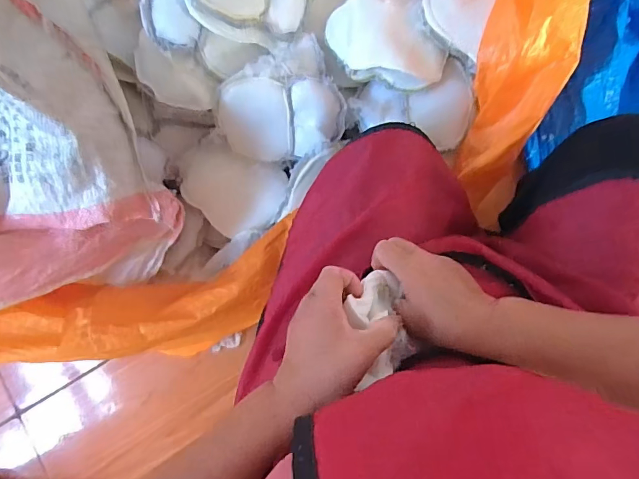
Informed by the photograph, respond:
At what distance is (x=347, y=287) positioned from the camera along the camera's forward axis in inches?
14.70

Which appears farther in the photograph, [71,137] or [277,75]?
[277,75]

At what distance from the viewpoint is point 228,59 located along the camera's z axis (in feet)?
1.838

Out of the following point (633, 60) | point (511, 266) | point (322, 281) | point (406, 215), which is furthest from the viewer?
point (633, 60)

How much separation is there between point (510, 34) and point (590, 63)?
0.311m

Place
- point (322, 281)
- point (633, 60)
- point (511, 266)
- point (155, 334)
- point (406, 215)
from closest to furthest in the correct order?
point (322, 281) → point (511, 266) → point (406, 215) → point (155, 334) → point (633, 60)

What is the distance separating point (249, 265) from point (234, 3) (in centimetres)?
34.0

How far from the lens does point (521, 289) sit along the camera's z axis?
16.57 inches

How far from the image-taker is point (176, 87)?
0.566 meters

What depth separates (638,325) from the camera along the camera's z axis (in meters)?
0.300

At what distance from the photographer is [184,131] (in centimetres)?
65.5

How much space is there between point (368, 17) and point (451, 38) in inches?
4.65

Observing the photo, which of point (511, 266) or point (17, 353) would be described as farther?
point (17, 353)

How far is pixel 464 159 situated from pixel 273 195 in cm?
29.4

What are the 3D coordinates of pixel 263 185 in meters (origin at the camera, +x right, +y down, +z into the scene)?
(-0.089, -0.086, 0.644)

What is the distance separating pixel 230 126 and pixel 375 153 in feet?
0.764

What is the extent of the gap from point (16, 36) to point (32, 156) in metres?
0.166

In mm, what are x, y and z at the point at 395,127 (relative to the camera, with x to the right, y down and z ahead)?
(94, -139, 503)

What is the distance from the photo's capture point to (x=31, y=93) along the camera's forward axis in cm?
44.2

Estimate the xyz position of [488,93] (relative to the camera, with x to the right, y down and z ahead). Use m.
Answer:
(0.235, -0.204, 0.567)

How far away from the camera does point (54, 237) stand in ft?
1.695

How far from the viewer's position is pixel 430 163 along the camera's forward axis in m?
0.490

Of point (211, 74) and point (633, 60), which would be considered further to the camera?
point (633, 60)
